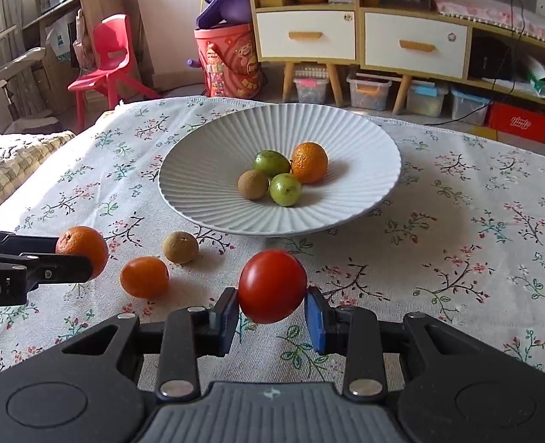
Measured from the camera, the plate at x=204, y=168 is 11.4 inches away.
The actual distance between the spot at x=272, y=297 and the plate at x=204, y=168 is close to 7.5 inches.
The spot at x=272, y=95 sits 49.8 inches from the camera.
Comparing the spot at x=273, y=60 and the spot at x=272, y=297, the smaller distance from the camera belongs to the spot at x=272, y=297.
From the viewpoint of this photo, the spot at x=68, y=212 is 11.7 inches away.
Measured from the camera, the closer of the spot at x=510, y=292 and the spot at x=403, y=17 is the spot at x=510, y=292.
The camera depth at the spot at x=122, y=49 is 47.4 inches.
